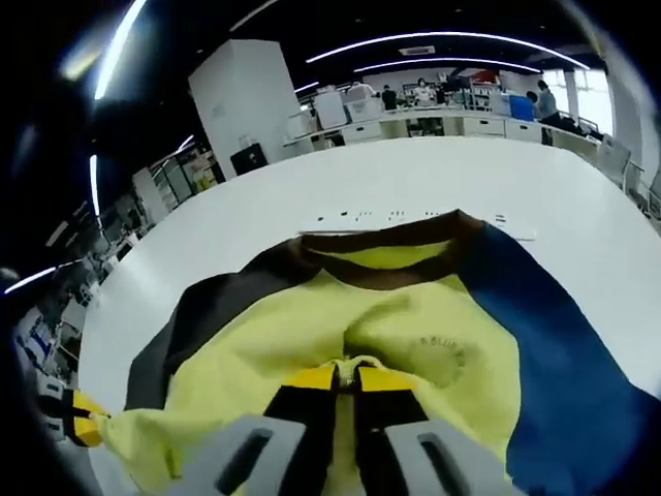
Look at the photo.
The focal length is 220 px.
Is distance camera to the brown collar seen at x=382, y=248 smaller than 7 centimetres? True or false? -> false
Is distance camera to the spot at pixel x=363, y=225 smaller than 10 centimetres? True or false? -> false
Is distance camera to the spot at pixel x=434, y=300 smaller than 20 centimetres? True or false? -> true
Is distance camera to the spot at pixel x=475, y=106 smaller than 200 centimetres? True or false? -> false
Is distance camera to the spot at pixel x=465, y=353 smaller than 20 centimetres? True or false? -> true
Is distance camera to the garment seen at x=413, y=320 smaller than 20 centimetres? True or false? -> true
